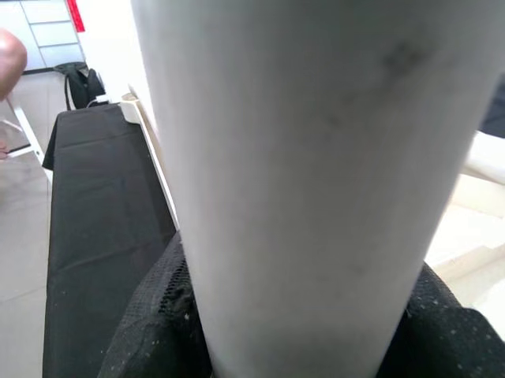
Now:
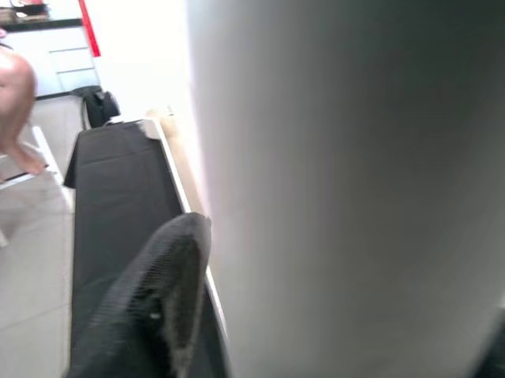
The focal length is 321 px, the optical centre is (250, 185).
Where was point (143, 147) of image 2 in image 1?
[123, 131]
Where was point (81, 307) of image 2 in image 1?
[57, 290]
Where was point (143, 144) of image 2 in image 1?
[123, 128]
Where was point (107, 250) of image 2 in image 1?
[84, 235]
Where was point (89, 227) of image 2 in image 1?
[66, 211]
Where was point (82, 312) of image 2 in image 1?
[57, 294]
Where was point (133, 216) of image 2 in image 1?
[111, 200]
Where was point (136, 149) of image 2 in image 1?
[116, 132]
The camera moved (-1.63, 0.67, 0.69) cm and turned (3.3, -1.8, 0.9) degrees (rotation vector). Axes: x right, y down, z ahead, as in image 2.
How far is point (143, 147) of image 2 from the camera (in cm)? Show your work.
Same point in image 1: (123, 131)
Lens distortion: small
Corrected for the turn = (123, 131) rotated by (-3.3, 1.8, -0.9) degrees = (135, 152)
Parallax in x = 135 - 143 = -8 px, too small to triangulate
Estimated depth: about 54.3 cm
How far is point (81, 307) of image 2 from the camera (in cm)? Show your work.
Same point in image 1: (57, 290)
Lens distortion: small
Corrected for the turn = (57, 290) rotated by (-3.3, 1.8, -0.9) degrees = (68, 312)
Parallax in x = 68 - 81 = -13 px
Pixels from centre = 68 - 250 = -182 px
Depth = (focal length * move right - pixels from centre * move ahead) / parallax = (321 * (-1.63) - (-182) * 0.69) / (-13) = (-523.23 - (-125.58)) / (-13) = -397.65 / (-13) = 30.6 cm
